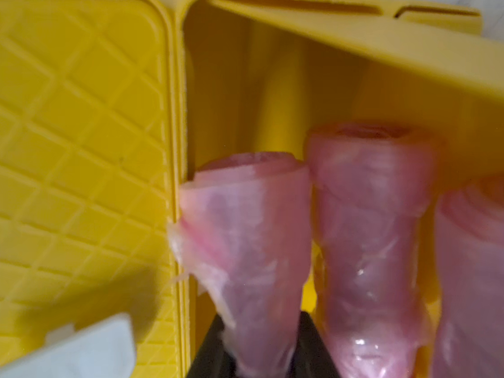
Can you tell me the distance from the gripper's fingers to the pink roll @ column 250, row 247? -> I'd put it at 4 cm.
